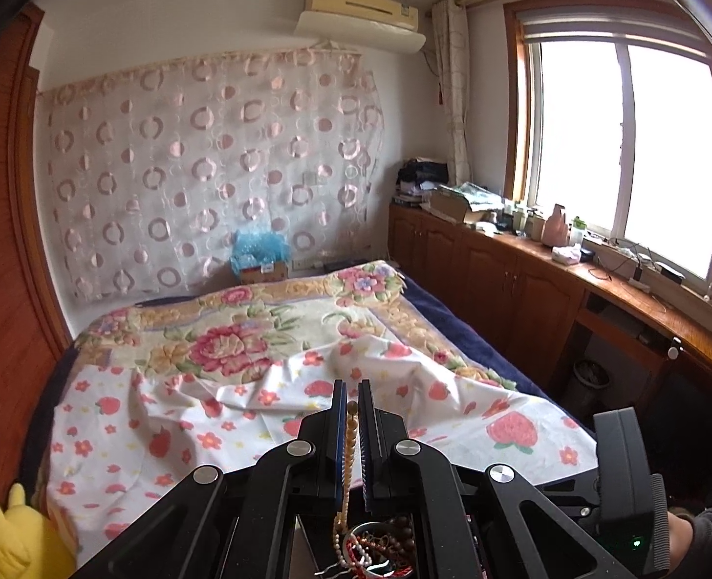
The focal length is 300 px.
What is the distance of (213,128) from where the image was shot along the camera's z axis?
1.46 m

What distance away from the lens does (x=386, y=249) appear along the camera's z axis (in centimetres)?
232.8

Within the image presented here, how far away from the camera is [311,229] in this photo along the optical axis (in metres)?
1.99

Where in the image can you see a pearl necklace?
[349, 441]

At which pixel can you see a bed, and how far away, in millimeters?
(236, 334), 997 millimeters

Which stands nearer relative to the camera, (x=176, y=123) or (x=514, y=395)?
(x=514, y=395)

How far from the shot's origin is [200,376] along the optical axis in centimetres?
77.5

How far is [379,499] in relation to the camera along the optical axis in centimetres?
6.2

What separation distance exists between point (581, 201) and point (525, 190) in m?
0.41

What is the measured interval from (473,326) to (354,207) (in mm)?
1122

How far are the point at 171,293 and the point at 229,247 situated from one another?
19.71 inches

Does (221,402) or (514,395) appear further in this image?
(221,402)

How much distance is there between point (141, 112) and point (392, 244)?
1998 mm

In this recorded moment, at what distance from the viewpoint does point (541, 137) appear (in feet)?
4.85

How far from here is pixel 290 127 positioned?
1.66 meters

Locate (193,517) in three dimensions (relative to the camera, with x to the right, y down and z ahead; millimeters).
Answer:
(-35, 48, 43)

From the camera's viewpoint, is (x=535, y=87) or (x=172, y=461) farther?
(x=535, y=87)

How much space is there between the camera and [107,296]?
58.43 inches

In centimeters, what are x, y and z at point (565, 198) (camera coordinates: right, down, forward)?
(128.6, -58.9, 147.2)
